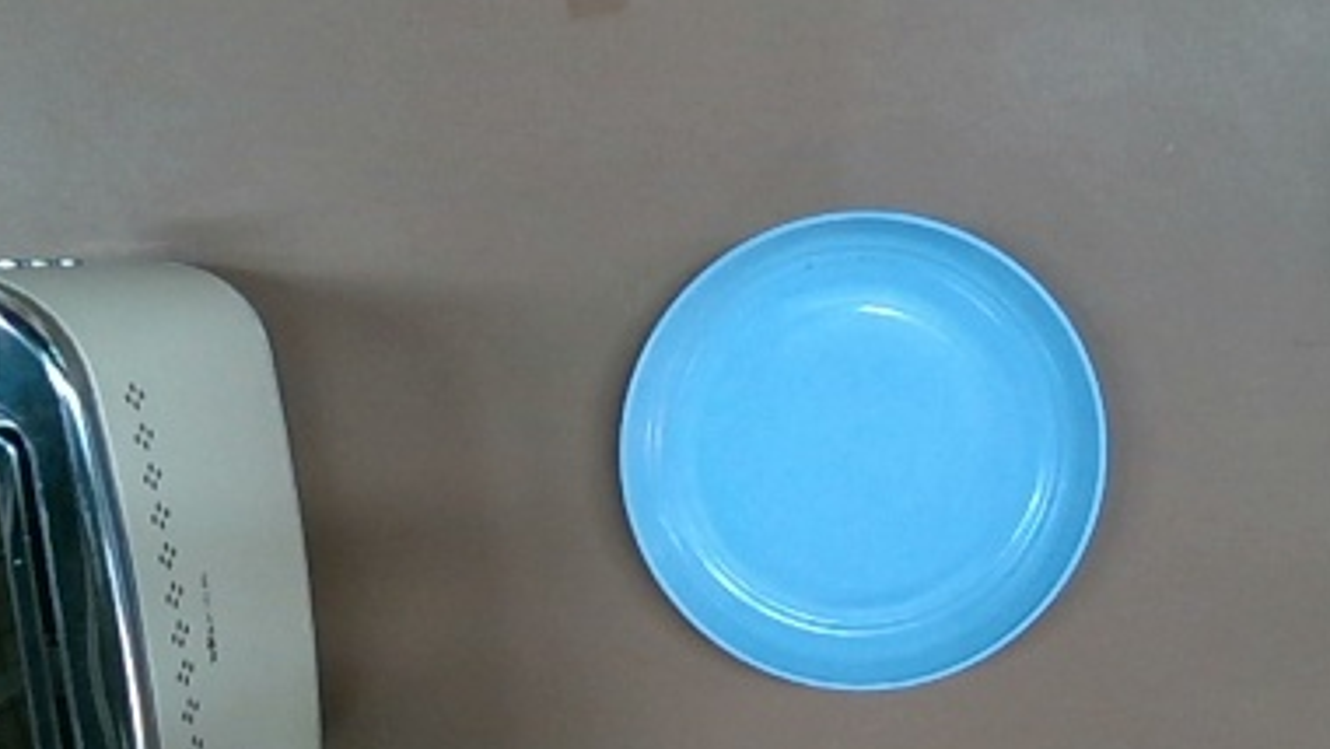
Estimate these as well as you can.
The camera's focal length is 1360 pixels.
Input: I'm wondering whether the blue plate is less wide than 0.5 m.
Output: yes
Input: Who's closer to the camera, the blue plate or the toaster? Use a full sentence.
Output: Of the blue plate and the toaster, the camera is closer to the toaster.
